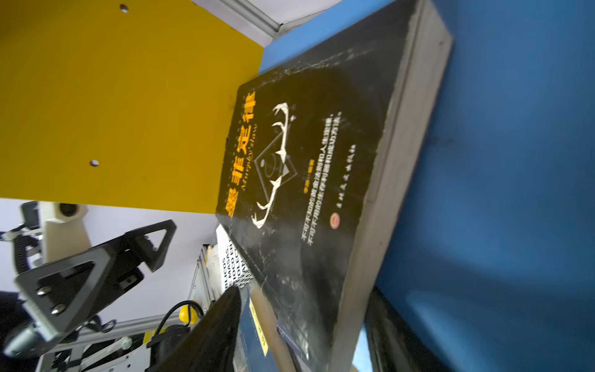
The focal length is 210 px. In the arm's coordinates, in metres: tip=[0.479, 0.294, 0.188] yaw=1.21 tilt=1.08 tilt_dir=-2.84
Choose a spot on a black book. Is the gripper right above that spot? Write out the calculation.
Black book: at (331, 118)
Spot straight below the gripper: (302, 298)
Offset right in the picture ≈ 0.028 m
Offset up in the picture ≈ 0.073 m
Picture right, in the arm's axes = (cos(yaw), sin(yaw)) = (cos(1.21), sin(1.21)) = (0.353, 0.936)
Picture up, in the arm's axes = (-sin(yaw), cos(yaw)) = (-0.936, 0.353)
Move = offset right × picture right + offset up × picture up = 0.028 × (0.353, 0.936) + 0.073 × (-0.936, 0.353) = (-0.058, 0.052) m
New position = tip + move = (0.479, 0.294) + (-0.058, 0.052) = (0.421, 0.346) m
Length of the move = √((-0.058)² + 0.052²) = 0.078 m
Lined up (within 0.02 m)? 0.078 ≥ 0.02, so no
